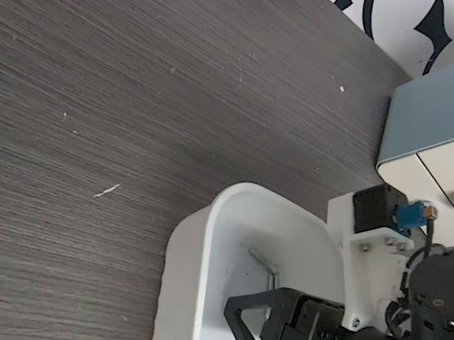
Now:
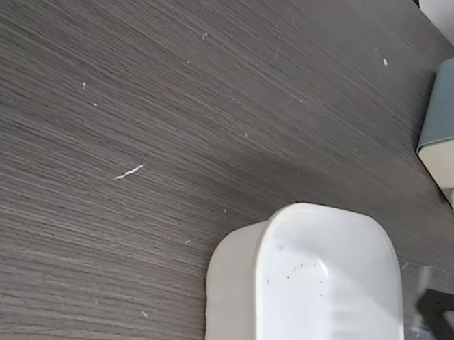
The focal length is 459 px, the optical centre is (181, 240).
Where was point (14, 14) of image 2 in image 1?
[2, 56]
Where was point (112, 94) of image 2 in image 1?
[90, 122]
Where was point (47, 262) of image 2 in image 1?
[34, 271]
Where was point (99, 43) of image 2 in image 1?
[77, 79]
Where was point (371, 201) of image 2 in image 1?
hidden
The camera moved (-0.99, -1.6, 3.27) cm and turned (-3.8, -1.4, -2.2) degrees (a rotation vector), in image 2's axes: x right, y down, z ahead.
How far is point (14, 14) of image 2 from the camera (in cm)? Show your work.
Match in image 1: (2, 56)
Lens distortion: small, but non-square pixels can throw off triangulation
Depth ≈ 25.7 cm
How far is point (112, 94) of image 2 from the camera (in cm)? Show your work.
Match in image 1: (90, 122)
Lens distortion: small, but non-square pixels can throw off triangulation
Depth ≈ 29.1 cm
